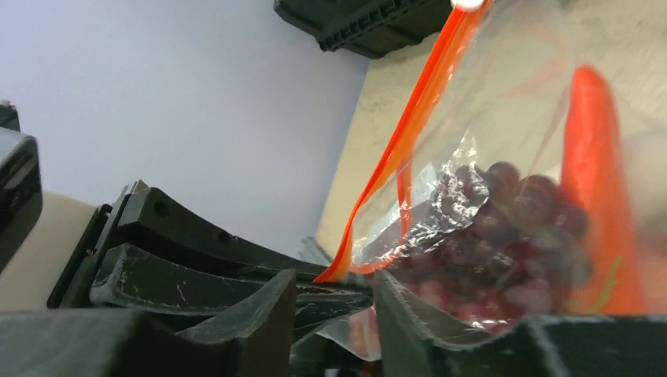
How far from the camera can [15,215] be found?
11.4 centimetres

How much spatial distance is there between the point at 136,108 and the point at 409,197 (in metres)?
0.551

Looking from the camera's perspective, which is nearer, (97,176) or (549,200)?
(549,200)

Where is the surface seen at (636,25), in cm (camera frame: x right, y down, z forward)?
(24.3, -13.7, 27.6)

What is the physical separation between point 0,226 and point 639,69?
1.305 feet

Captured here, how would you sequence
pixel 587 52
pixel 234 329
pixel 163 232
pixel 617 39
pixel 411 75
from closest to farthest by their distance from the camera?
pixel 234 329 < pixel 163 232 < pixel 617 39 < pixel 587 52 < pixel 411 75

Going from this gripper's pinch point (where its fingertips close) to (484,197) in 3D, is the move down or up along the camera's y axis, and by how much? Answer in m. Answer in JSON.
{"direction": "up", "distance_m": 0.034}

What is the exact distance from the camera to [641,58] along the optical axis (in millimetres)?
269

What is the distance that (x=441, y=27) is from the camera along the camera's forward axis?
48.1cm

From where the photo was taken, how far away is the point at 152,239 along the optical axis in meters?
0.140

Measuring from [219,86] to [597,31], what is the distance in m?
0.529

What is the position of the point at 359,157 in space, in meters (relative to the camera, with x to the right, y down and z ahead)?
(0.037, -0.065, 0.629)

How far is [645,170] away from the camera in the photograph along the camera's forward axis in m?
0.252

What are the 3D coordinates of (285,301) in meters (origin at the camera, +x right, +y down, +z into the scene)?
(-0.017, 0.034, 0.106)

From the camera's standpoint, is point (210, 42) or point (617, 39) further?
point (210, 42)

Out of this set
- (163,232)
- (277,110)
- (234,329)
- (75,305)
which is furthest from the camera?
(277,110)

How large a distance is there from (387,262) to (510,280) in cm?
5.5

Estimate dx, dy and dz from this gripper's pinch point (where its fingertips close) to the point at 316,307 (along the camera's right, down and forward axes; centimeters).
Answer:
(-0.9, 2.0, 2.1)

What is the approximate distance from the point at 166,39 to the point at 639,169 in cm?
62.5

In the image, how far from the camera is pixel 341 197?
663 mm

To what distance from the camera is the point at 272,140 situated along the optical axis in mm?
652

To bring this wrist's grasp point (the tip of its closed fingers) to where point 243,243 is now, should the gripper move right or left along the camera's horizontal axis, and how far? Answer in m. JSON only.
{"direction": "left", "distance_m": 0.045}

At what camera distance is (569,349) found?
0.102 feet

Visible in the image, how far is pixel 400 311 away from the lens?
0.091 meters

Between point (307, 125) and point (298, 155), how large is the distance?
62 millimetres

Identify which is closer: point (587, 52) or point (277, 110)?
point (587, 52)

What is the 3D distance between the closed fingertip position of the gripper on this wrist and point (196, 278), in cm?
5.8
